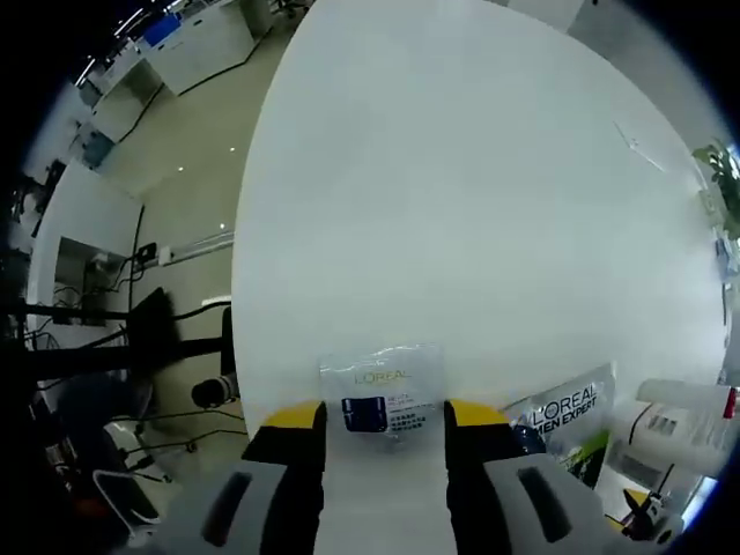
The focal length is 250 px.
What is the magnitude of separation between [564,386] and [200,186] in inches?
58.03

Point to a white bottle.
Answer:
(676,419)

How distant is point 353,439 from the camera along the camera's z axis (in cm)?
11.6

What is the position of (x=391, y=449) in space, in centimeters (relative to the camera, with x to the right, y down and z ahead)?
(0.6, 8.8, 11.6)

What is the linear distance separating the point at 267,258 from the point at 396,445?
0.129 metres

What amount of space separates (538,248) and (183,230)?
1.371 meters

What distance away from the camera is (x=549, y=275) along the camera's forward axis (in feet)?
0.416

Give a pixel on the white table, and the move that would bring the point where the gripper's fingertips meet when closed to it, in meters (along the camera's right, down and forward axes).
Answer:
(463, 197), offset (0.052, -0.107, 0.008)

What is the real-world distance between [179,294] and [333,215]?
46.36 inches

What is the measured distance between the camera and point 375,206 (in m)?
0.132

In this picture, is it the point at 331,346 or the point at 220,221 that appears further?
the point at 220,221

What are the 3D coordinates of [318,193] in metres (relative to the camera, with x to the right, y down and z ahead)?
(-0.037, -0.058, 0.133)

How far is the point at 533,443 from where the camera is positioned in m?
0.108

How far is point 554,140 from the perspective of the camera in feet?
0.462

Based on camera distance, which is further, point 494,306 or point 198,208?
point 198,208

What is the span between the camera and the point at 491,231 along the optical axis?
0.426ft

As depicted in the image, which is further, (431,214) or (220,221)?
(220,221)

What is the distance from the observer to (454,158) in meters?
0.136

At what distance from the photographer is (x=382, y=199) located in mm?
132
